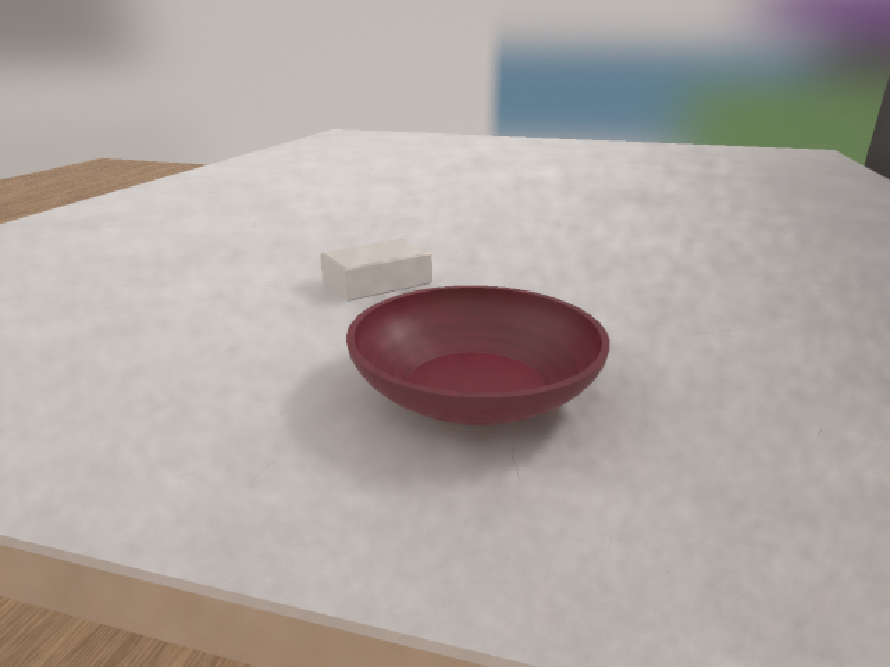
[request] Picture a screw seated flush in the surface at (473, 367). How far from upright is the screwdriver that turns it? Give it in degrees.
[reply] 0 deg.
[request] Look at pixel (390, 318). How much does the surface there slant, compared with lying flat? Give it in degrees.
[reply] 63 deg.
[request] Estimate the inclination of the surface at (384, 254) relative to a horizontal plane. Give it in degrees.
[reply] 2 deg.
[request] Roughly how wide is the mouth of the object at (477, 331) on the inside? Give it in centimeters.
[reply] 11.0cm.
